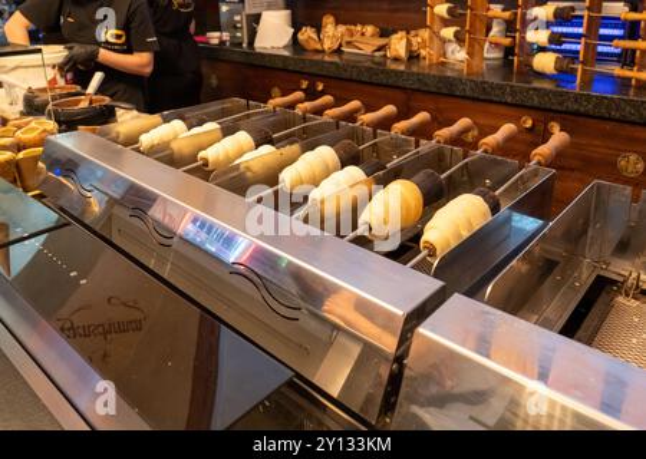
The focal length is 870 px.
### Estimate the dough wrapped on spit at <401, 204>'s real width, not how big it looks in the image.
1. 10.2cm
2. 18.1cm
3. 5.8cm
3. 5.8cm

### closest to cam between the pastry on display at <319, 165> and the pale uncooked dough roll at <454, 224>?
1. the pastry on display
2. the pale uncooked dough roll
2. the pale uncooked dough roll

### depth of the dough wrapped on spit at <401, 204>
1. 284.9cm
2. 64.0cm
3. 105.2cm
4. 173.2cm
3. 105.2cm

